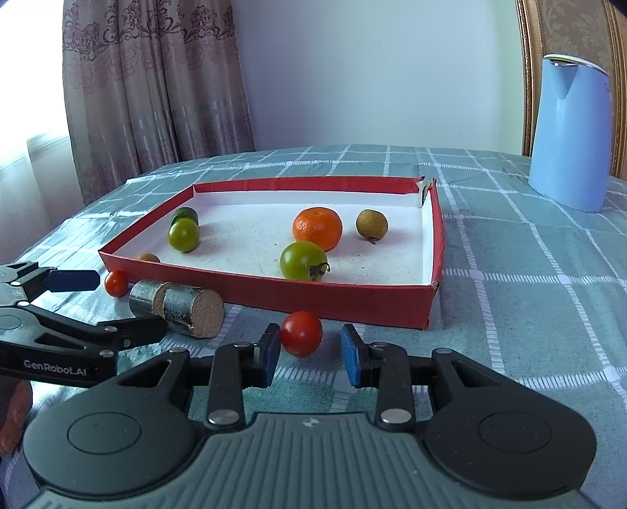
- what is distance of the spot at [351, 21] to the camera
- 86.1cm.
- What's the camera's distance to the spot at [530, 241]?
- 24.1cm.
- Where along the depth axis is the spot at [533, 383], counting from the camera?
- 12.2cm.
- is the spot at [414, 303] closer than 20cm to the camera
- Yes.
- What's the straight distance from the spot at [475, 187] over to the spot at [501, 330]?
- 28.2cm.
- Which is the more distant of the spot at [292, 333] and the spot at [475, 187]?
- The spot at [475, 187].
